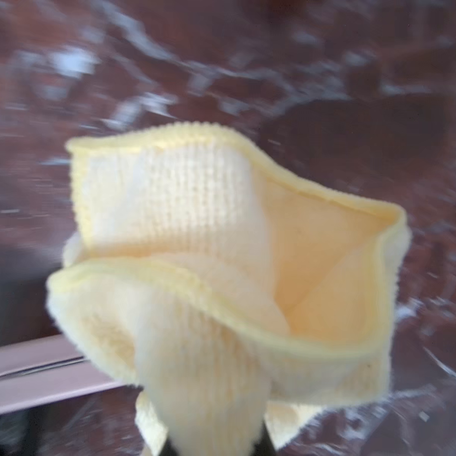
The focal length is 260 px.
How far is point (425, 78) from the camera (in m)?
0.170
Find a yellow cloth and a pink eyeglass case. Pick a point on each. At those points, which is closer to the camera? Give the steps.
Yellow cloth: pixel (182, 220), depth ~ 6.2 cm
Pink eyeglass case: pixel (22, 376), depth ~ 12.8 cm
Compare the depths: 6.2 < 12.8
Closer to the camera: yellow cloth
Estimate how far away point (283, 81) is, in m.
0.165
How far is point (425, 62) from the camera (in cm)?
16.8
